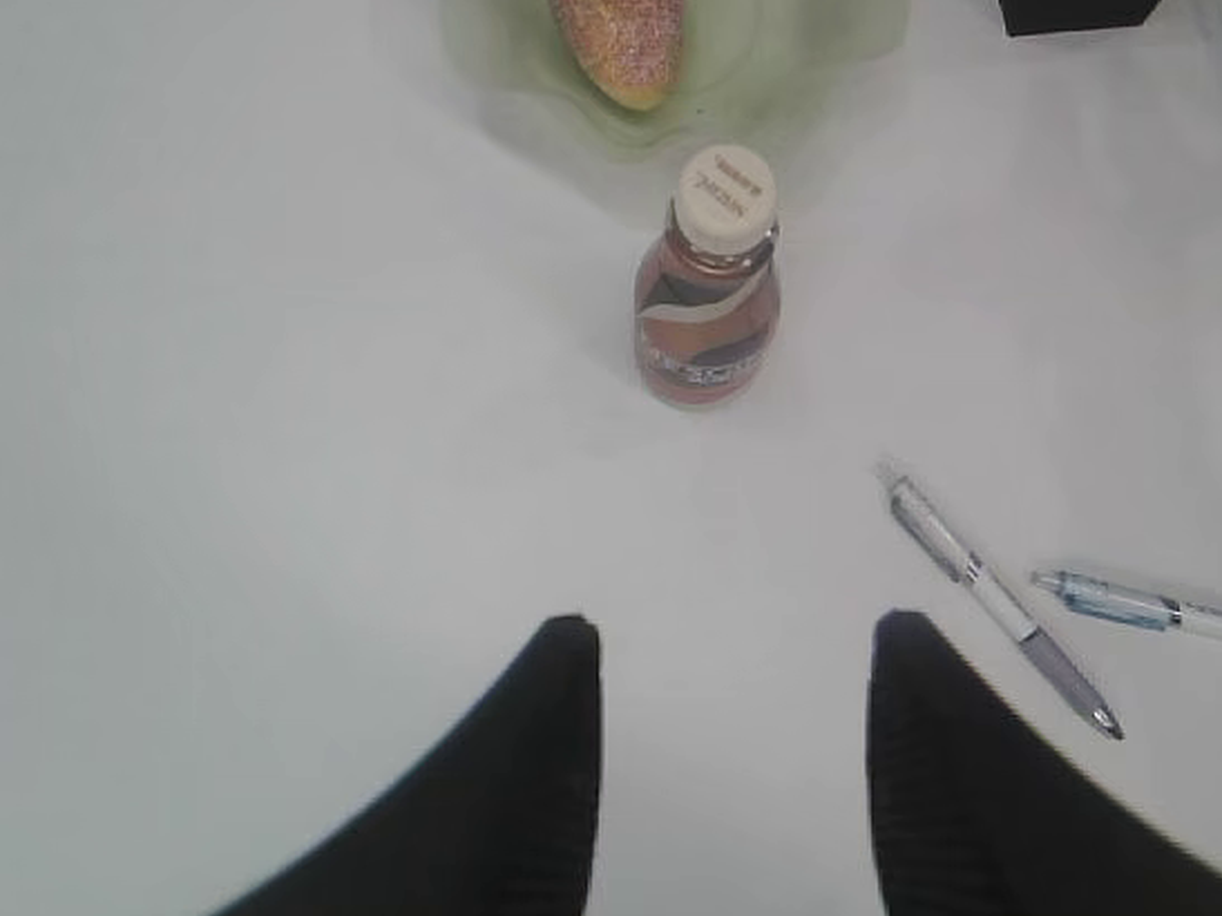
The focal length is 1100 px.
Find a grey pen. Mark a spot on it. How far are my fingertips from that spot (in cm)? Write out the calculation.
Where the fingertips would meet: pixel (737, 693), depth ~ 12.0 cm
Grey pen: pixel (910, 506), depth ~ 47.5 cm
Forward = object depth - fingertip depth = 47.5 - 12.0 = 35.5 cm
Right of the fingertips ~ 8.2 cm
Down from the fingertips ~ 1.3 cm
Distance = sqrt(forward**2 + right**2 + down**2) = sqrt(35.5**2 + 8.2**2 + 1.3**2) = 36.5 cm
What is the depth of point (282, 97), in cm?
50.9
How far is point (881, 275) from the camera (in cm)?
50.9
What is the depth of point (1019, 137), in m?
0.534
